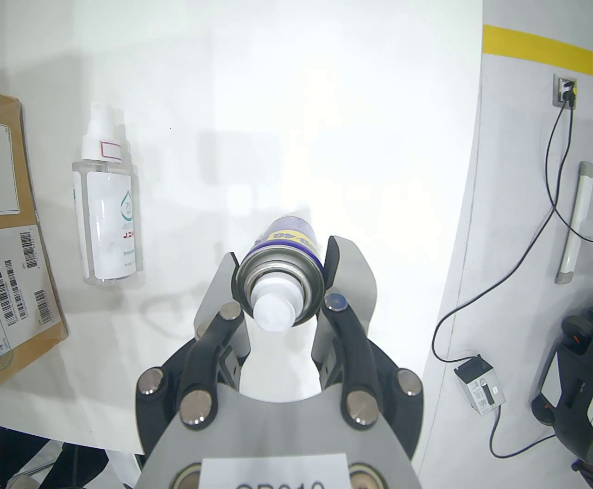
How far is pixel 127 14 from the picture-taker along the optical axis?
164mm

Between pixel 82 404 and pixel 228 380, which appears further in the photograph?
pixel 82 404

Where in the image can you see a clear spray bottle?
(106,203)

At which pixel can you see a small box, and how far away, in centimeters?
[480,387], 88.0 centimeters

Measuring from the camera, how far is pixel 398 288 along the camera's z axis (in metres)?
0.221

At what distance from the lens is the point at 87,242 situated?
0.168 m

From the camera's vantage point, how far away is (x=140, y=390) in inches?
2.59

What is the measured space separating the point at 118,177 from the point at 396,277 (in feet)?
0.842

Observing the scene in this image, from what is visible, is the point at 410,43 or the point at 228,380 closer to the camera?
the point at 228,380

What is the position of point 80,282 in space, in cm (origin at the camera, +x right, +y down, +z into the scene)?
(-20.9, 4.1, 21.4)

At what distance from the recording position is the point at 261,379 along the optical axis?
242 millimetres

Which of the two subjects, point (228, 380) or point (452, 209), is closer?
point (228, 380)

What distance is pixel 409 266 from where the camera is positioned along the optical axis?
0.709 feet

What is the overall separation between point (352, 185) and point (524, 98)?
1054 millimetres

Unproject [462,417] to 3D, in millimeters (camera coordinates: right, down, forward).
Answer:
(810, 837, 1000)

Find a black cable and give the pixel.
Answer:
(551, 138)

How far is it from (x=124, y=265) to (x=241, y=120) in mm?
157

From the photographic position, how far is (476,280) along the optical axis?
2.787 ft

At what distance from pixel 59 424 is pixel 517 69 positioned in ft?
4.800

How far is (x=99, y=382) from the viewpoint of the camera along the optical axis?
240 millimetres
